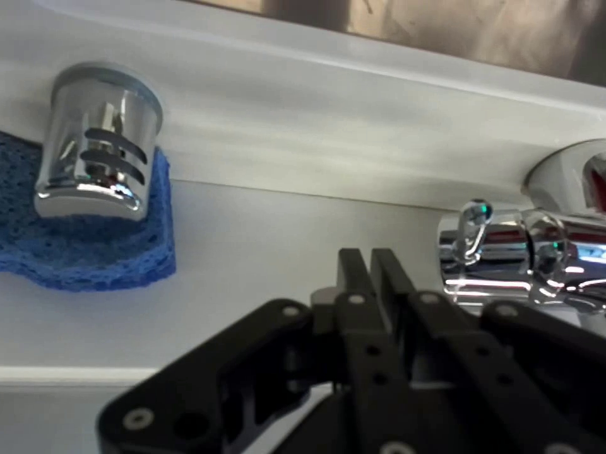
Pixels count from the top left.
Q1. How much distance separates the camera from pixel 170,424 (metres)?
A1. approximately 0.082 m

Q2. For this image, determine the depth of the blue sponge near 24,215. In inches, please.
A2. approximately 7.1 in

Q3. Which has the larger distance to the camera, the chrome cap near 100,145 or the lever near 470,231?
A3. the lever

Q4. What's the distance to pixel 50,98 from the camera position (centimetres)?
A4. approximately 18.5 cm

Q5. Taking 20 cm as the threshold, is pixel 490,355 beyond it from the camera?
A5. no

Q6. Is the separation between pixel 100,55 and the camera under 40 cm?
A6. yes

